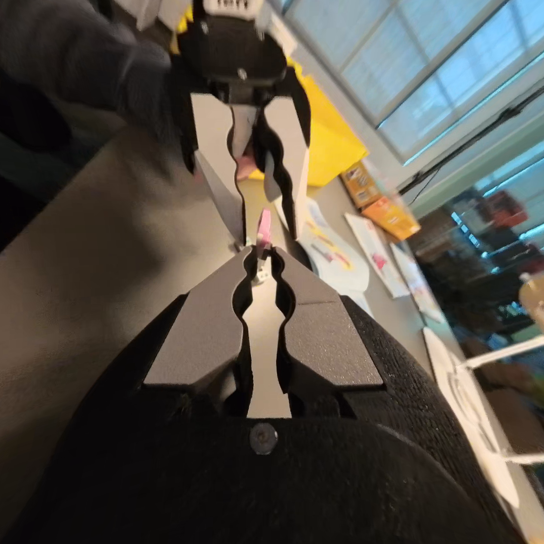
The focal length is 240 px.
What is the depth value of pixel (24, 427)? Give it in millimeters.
~97 mm.

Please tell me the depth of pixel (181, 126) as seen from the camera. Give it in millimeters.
~147 mm.

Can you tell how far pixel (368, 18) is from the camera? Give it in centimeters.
~229.2 cm.

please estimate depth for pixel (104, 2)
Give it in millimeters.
~1271 mm.

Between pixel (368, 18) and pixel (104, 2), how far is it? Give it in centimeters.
~227.1 cm.

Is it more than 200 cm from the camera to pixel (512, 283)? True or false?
True.

